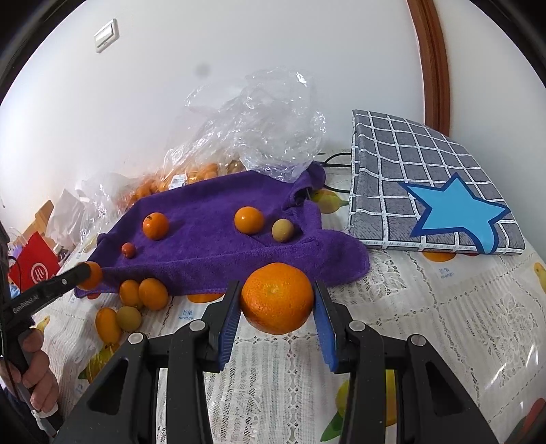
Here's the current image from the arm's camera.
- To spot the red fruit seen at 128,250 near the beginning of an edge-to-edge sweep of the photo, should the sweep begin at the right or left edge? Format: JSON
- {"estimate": "left"}
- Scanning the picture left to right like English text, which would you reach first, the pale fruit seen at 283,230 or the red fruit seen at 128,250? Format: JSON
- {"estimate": "the red fruit"}
